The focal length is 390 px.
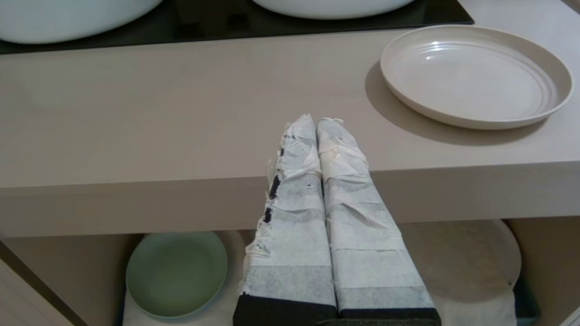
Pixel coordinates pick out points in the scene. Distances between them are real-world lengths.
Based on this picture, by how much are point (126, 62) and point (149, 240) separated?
1.323 feet

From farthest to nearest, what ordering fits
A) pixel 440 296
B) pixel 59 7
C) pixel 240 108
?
1. pixel 440 296
2. pixel 59 7
3. pixel 240 108

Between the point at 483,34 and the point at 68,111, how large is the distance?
53.4 centimetres

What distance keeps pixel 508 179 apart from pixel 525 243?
1.499ft

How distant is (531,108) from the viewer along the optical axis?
413 mm

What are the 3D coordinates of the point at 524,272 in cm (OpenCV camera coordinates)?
(45.3, 21.1, 74.8)

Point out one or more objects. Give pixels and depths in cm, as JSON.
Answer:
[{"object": "green plate", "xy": [176, 273], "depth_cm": 77.3}, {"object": "beige plate", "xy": [466, 259], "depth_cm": 74.9}]

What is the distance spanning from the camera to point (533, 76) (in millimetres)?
453

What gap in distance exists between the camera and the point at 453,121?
0.387 meters

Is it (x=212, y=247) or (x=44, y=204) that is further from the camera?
(x=212, y=247)

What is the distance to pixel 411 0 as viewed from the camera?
1.950 ft

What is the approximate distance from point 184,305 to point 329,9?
0.586m

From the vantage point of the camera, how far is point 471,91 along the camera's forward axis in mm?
443

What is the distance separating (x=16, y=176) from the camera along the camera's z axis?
1.274ft

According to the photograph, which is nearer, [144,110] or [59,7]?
[144,110]

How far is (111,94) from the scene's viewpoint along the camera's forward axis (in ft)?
1.579

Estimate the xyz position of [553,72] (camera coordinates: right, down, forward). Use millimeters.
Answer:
(298, -103, 433)

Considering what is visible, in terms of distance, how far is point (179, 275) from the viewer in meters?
0.771
